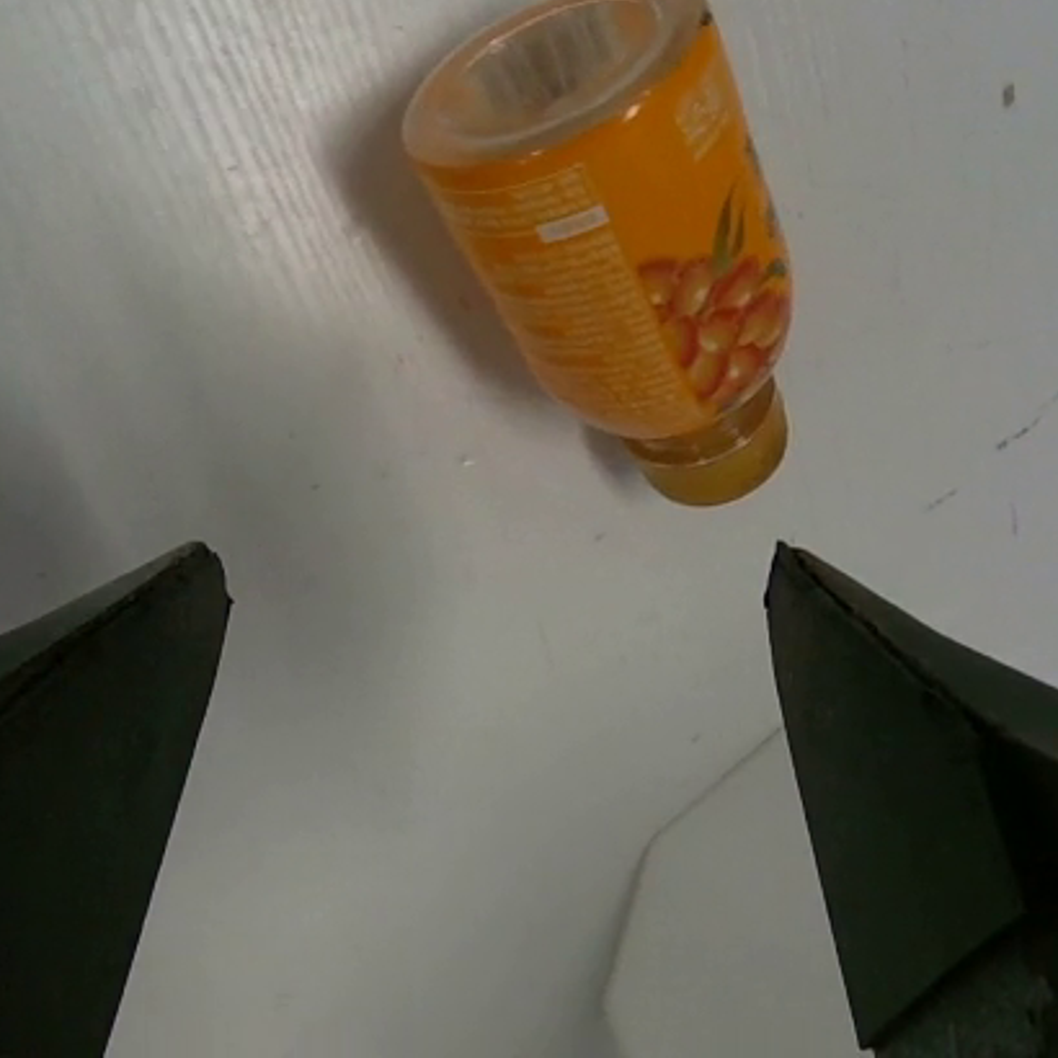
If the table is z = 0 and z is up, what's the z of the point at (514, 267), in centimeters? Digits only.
5.2

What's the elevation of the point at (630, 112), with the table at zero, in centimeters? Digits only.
7.3

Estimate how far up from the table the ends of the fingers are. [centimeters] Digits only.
10.1

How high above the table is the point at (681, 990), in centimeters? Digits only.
3.5

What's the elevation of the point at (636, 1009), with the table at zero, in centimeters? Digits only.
1.8

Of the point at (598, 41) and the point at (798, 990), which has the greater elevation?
point at (798, 990)

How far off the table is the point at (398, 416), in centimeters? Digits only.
0.0

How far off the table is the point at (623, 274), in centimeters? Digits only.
6.5

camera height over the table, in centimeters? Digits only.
22.8

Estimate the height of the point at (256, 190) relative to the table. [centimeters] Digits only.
0.0

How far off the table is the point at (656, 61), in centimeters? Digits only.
6.8

